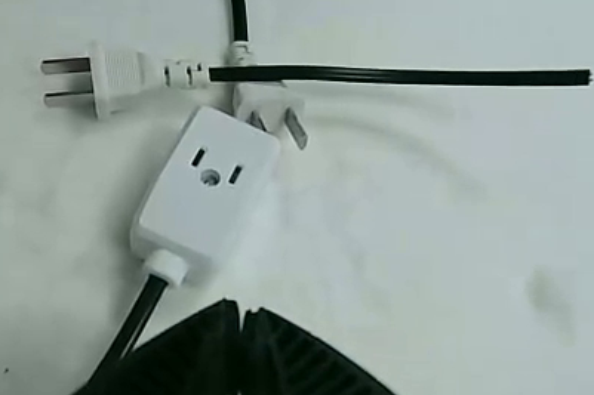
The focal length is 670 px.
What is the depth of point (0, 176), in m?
0.198
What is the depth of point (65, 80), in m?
0.218
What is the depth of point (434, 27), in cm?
27.2
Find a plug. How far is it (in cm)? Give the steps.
Position in the image: (191, 218)
Endpoints: (160, 176), (244, 222)
Size in the image = √((244 - 160)² + (222 - 176)²) = 96 px
Physical size ≈ 2.7 cm
Distance = focal length · physical size / size in the image = 670 · 2.7 / 96 = 18.8 cm
